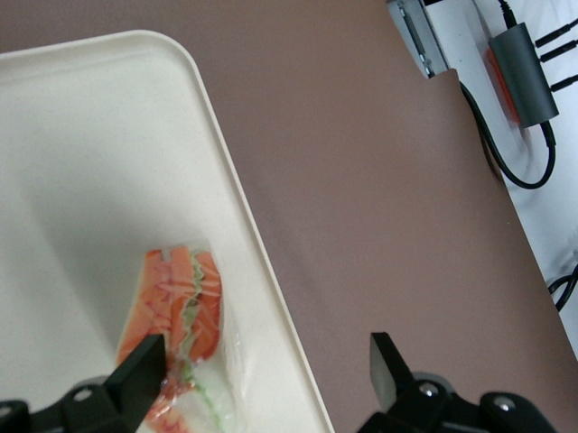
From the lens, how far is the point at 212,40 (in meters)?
0.26

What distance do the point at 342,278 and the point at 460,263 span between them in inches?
4.71

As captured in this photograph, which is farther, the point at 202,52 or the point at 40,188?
the point at 202,52

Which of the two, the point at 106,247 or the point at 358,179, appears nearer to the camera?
the point at 106,247

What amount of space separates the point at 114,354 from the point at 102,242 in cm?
7.5

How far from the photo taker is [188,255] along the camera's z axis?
8.46 inches

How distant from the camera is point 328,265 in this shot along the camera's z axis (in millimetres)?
279

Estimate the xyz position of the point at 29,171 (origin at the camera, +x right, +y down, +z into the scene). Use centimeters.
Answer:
(-16.7, -2.9, 21.8)

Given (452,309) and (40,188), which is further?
(452,309)

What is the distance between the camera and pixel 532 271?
34.6cm

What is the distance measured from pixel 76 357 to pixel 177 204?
4.60 inches

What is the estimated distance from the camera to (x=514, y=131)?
359 millimetres

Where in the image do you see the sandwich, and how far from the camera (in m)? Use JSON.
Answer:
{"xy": [181, 311], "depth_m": 0.183}

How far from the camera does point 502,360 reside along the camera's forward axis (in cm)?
32.9

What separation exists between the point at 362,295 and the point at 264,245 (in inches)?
3.68

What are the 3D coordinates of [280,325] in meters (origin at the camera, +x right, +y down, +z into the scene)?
(-0.010, 0.082, 0.263)

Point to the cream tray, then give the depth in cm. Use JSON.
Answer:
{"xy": [91, 180], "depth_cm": 22.9}

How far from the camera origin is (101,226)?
0.23m

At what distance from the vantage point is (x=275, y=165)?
0.885 ft
